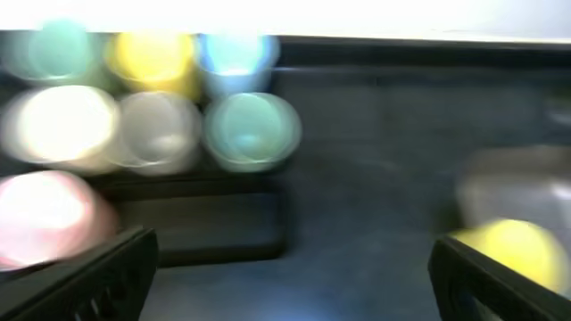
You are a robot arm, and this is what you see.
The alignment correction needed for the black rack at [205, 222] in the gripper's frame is 10 cm left and 14 cm down.
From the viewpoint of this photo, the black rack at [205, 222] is 34 cm away.
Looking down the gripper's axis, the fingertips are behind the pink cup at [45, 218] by 11 cm.
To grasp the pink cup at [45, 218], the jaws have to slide left.
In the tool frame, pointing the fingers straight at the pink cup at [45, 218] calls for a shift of 20 cm left and 8 cm down.
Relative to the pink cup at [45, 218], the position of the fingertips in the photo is lower.
